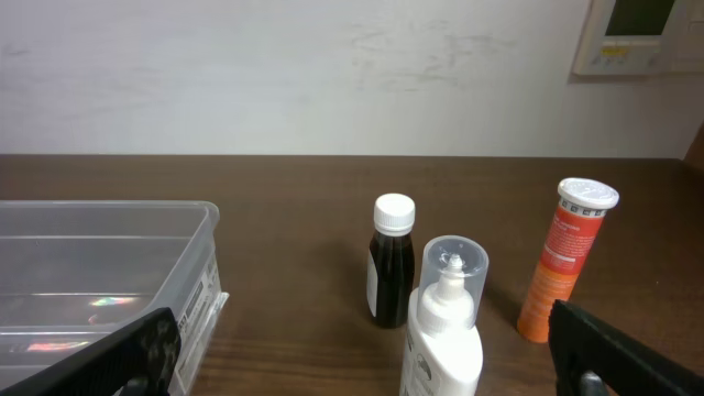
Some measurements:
**Question:** Towing the white bottle at (443, 358) and the dark bottle at (389, 262) away from the lens together, is the dark bottle at (389, 262) the trailing one?
**Answer:** no

**Question:** Does the white bottle at (443, 358) fall short of being as far from the camera as the dark bottle at (389, 262)?
**Answer:** yes

